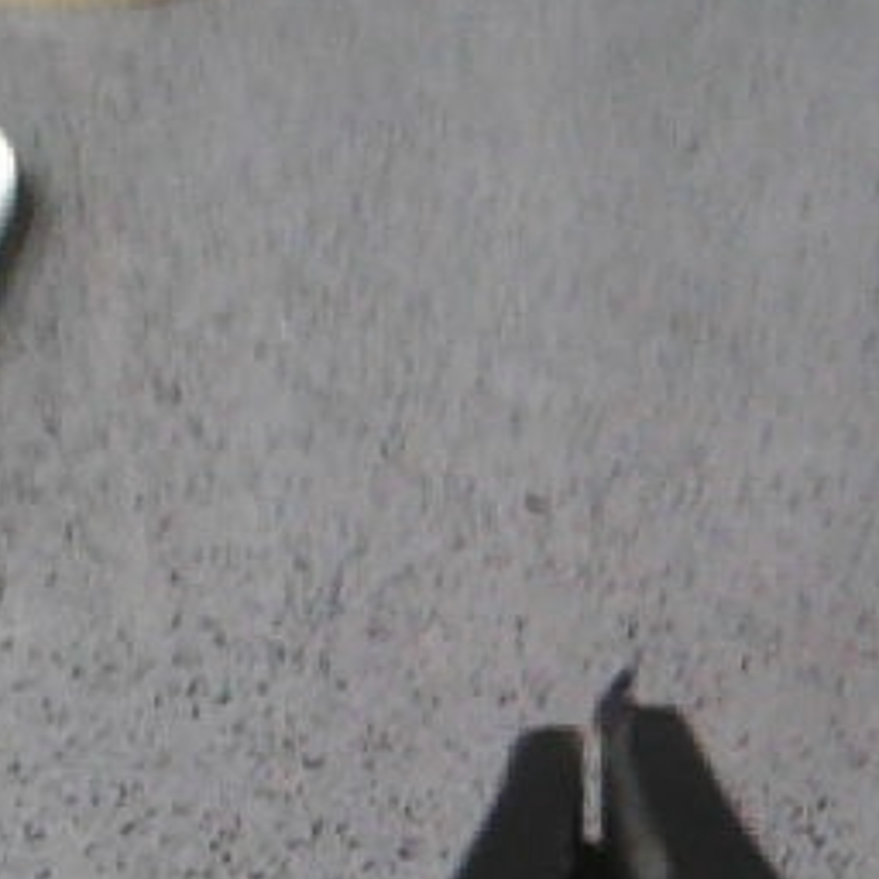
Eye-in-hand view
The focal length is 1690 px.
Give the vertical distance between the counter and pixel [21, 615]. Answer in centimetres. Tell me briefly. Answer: Relative to the counter, the height of pixel [21, 615] is 0.0 centimeters.
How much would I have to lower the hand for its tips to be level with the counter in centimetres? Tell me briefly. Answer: To bring its tips level with the counter, the hand must descend 14.7 centimeters.
